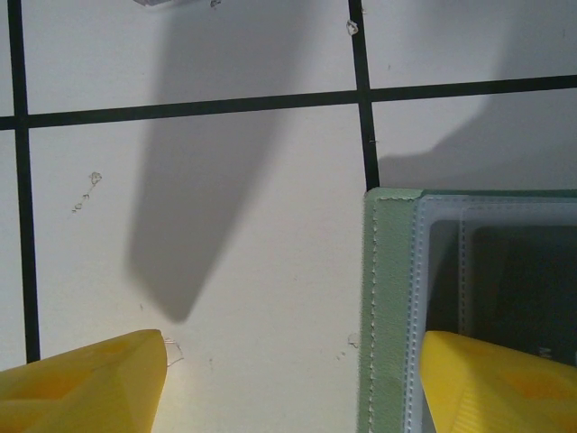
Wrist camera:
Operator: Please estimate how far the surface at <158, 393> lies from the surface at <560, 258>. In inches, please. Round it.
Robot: 4 inches
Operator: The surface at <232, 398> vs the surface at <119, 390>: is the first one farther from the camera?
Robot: yes
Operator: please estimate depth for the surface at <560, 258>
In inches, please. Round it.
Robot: 3 inches
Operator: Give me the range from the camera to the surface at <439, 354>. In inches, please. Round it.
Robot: 3 inches
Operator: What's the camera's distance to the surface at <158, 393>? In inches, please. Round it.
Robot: 4 inches
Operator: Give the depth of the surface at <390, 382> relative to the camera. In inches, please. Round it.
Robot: 4 inches
